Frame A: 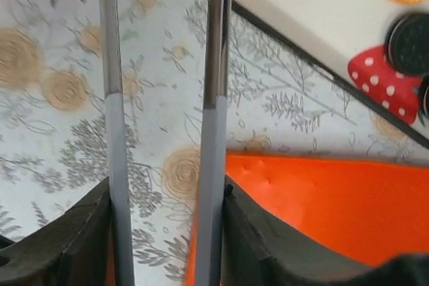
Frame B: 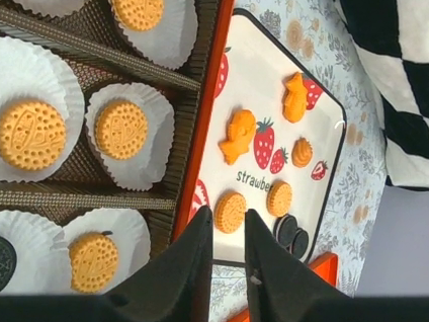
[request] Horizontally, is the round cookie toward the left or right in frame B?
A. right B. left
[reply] B
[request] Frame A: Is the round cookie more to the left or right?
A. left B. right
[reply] B
